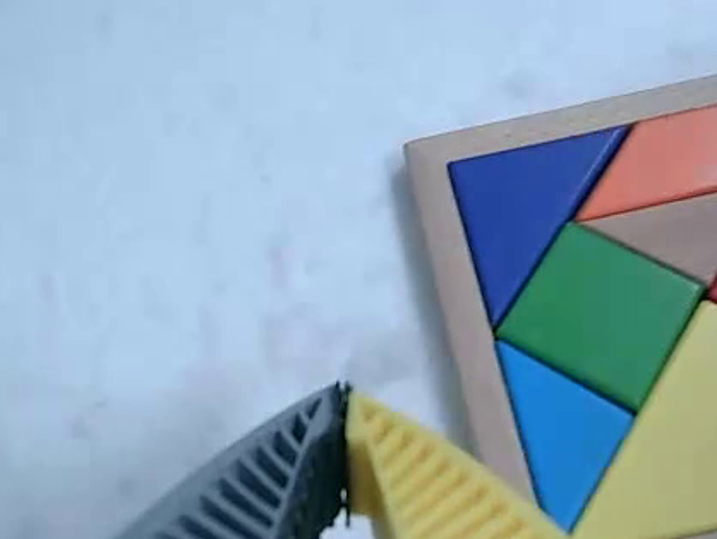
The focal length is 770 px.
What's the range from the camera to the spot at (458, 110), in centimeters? approx. 21.8 cm
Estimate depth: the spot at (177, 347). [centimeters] approx. 19.6 cm
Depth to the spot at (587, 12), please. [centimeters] approx. 22.9 cm
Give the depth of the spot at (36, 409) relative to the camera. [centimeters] approx. 19.3 cm
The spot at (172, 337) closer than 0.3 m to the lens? yes
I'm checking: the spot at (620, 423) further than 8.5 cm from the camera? yes
